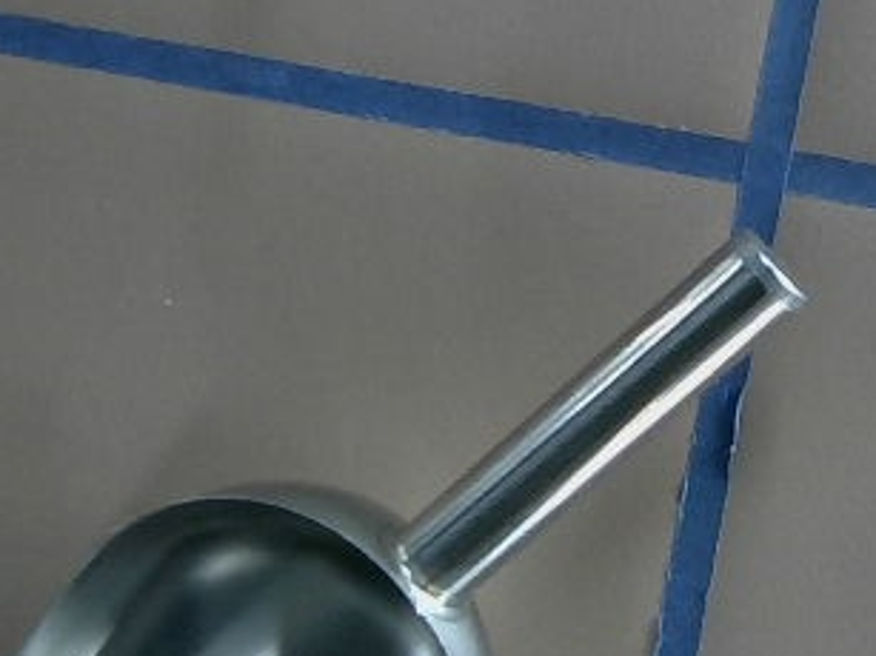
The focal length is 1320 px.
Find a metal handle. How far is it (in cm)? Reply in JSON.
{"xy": [703, 329], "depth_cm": 24.8}
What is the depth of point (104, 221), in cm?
31.8
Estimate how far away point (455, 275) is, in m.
0.309
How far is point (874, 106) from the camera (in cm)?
30.3
